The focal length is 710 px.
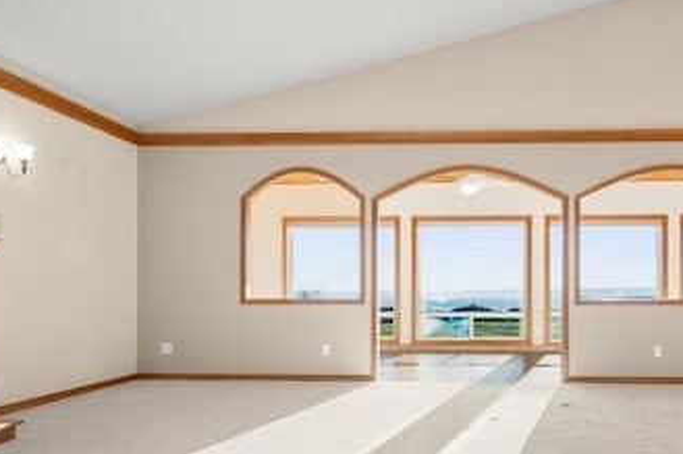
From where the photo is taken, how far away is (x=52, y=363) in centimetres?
681

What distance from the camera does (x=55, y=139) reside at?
6978 millimetres

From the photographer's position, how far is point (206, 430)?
17.3ft

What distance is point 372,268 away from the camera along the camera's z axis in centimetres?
794

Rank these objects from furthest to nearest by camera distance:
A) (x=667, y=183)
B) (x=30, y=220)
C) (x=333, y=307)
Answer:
(x=667, y=183) > (x=333, y=307) > (x=30, y=220)

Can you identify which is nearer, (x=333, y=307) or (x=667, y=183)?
(x=333, y=307)

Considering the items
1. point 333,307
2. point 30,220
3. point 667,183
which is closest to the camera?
point 30,220

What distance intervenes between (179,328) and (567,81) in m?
4.99

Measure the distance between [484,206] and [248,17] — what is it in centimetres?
610

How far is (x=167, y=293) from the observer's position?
326 inches

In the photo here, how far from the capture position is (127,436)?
514 cm

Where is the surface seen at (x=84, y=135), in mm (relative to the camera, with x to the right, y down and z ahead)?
(-2390, -851, 7444)

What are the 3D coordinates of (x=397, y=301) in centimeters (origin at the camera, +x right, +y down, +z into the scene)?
(96, 125, 1183)

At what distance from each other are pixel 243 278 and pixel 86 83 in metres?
2.48

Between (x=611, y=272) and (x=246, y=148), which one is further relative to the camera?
(x=611, y=272)

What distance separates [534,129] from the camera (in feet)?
24.6

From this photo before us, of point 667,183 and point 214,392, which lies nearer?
point 214,392

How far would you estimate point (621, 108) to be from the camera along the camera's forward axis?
23.8ft

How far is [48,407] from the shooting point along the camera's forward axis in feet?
21.2

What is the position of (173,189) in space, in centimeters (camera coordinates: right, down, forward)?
(-179, -39, 837)

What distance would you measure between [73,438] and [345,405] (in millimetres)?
2136

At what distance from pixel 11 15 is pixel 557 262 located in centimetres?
828

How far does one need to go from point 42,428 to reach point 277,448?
194cm
